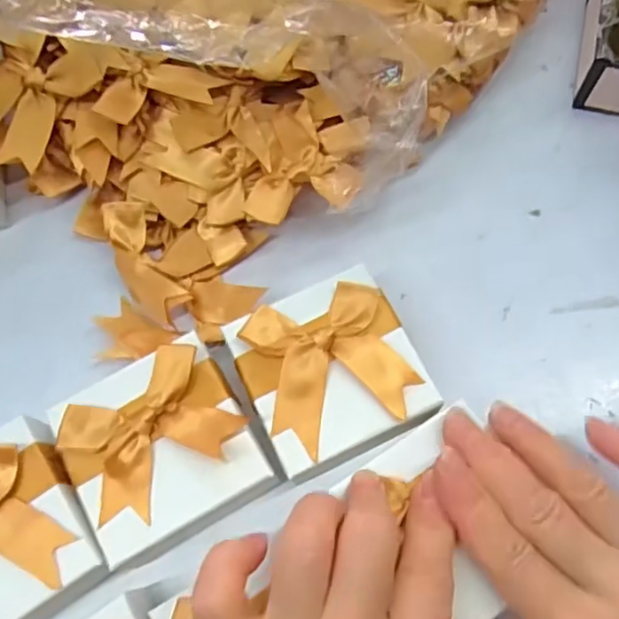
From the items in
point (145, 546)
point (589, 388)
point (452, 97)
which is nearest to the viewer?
point (145, 546)

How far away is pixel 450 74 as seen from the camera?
11.90 inches

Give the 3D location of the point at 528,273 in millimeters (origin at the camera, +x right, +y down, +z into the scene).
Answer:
(103, -17, 295)

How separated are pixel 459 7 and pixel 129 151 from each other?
173mm

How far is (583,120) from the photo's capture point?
1.054ft

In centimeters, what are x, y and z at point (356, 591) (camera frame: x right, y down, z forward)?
(1.4, 8.5, 18.9)

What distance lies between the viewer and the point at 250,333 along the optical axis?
25.6cm

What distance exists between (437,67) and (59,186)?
0.195 meters

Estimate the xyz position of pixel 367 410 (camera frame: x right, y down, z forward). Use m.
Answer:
(0.023, 0.040, 0.249)

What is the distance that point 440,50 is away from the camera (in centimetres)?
29.9

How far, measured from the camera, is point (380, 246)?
0.983 feet

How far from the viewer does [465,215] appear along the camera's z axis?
303 mm

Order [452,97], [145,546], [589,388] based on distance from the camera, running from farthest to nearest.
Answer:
[452,97], [589,388], [145,546]

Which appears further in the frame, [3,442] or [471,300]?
[471,300]

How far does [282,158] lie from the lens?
0.293m

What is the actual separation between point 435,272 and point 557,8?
0.175 m

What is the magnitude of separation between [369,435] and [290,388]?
36 millimetres

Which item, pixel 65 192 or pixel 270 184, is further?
pixel 65 192

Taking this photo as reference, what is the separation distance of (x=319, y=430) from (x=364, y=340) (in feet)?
0.134

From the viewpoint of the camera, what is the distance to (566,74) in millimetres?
331

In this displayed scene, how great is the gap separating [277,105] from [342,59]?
3.9 centimetres

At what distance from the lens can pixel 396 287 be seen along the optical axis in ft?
0.965

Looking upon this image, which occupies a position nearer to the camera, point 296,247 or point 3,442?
point 3,442
